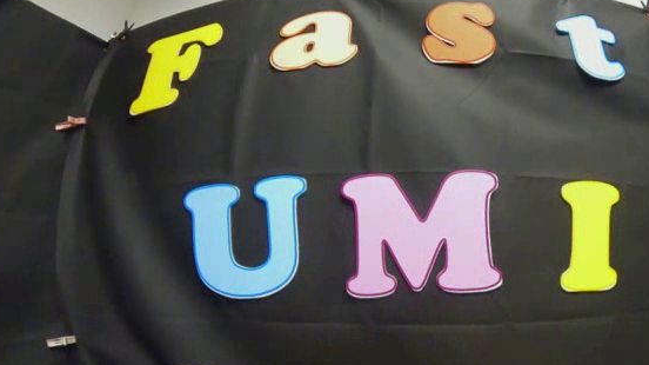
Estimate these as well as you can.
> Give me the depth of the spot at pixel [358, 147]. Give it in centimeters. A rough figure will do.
91 cm
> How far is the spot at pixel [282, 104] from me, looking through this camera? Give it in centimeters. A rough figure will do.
98 cm
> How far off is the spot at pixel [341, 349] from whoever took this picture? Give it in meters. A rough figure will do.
0.81 m
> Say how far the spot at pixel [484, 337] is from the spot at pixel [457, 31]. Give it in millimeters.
921 mm
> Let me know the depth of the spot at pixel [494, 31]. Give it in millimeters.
940 mm
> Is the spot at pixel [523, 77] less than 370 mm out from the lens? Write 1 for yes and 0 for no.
0
